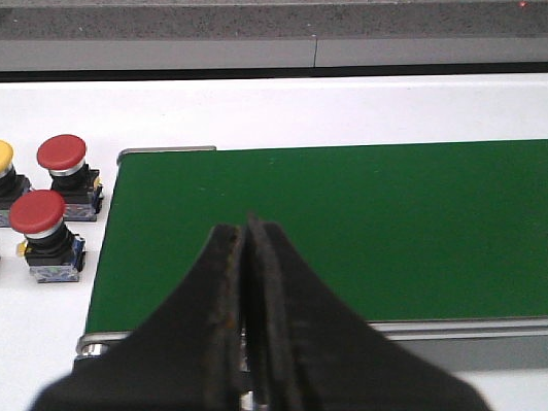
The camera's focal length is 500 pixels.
Is the red button at 37,210 more than 0.06 metres in width?
(A) Yes
(B) No
B
From where this photo was taken, how far away is the red button at 37,210?
(A) 0.586 metres
(B) 0.355 metres
(C) 0.968 metres
B
